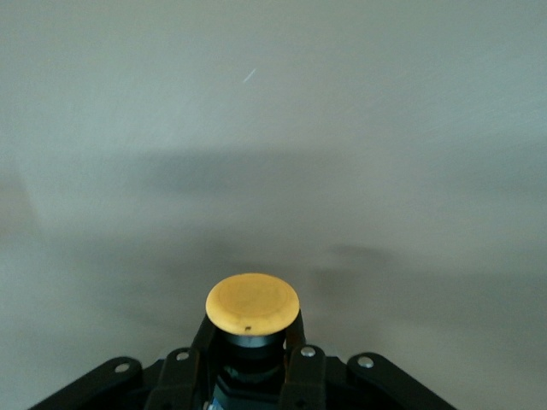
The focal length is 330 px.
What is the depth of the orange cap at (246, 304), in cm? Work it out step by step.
Real size ≈ 4.0 cm
Edge pixels: (205, 304), (299, 304)
Size in the image = 299 - 205 = 94 px
Distance = focal length · real size / size in the image = 330 · 4.0 / 94 = 14.0 cm
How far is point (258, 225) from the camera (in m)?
0.241
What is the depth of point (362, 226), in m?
0.222
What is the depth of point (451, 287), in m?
0.215
